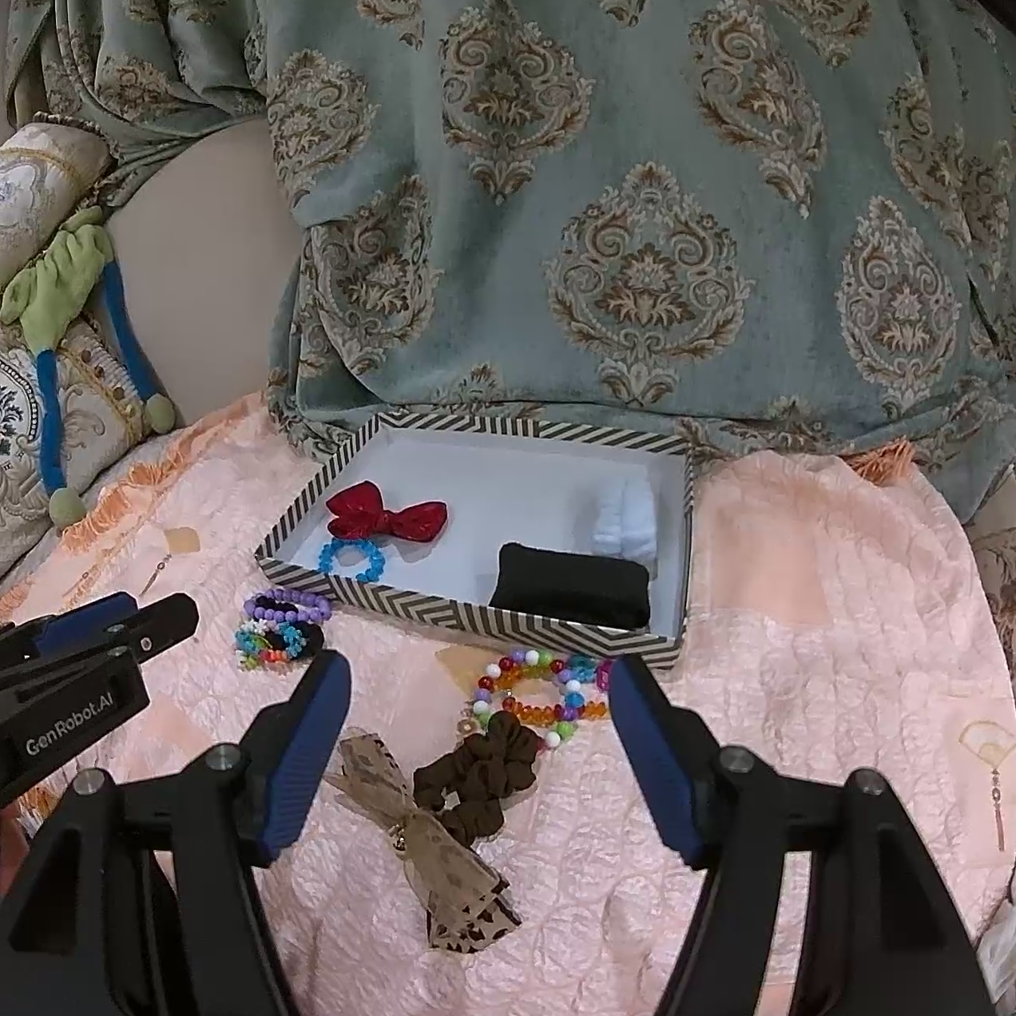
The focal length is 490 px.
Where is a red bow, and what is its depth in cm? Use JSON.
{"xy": [361, 515], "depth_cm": 40.4}
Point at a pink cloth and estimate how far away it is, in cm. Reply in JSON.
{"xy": [845, 644], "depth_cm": 26.5}
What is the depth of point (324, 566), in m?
0.392
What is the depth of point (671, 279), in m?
0.410
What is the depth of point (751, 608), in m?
0.304
